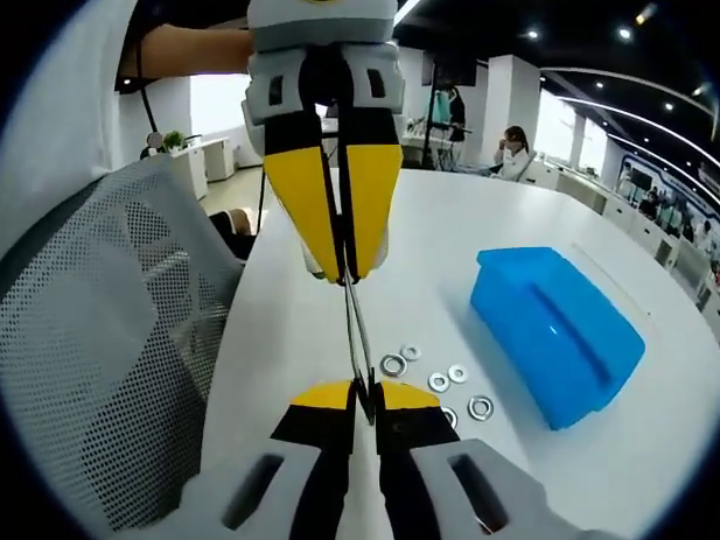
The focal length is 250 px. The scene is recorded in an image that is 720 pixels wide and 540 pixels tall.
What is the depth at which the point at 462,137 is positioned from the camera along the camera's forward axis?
2.054m

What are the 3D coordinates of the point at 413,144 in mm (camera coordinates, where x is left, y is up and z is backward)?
(-466, 1113, -1937)

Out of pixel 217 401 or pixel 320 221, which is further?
pixel 217 401

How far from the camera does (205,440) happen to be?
0.340 feet

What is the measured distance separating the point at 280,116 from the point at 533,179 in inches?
143.29

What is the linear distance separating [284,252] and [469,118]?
4625 millimetres

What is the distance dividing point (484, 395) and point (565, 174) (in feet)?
10.648

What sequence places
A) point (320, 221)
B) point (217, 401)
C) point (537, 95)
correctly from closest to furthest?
1. point (320, 221)
2. point (217, 401)
3. point (537, 95)

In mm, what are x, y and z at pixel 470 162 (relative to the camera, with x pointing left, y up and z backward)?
(-2014, 1971, -3879)

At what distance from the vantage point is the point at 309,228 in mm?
75

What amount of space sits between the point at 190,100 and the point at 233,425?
518.8 centimetres

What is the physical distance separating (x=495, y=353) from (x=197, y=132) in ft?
16.630

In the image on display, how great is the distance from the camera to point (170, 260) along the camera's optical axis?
176 millimetres

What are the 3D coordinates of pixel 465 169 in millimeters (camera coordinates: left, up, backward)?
(-1039, 1003, -2152)

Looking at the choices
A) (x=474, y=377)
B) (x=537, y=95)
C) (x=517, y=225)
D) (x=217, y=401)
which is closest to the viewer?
(x=217, y=401)

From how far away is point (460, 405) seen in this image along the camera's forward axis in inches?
5.38

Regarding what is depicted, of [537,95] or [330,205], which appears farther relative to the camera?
[537,95]

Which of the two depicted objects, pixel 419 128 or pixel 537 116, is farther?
pixel 537 116

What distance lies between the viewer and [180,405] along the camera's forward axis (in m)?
0.127

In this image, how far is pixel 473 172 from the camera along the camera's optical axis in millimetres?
2062

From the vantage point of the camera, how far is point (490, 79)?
9.270ft

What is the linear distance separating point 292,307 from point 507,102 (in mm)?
4374

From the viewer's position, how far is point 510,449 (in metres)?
0.103
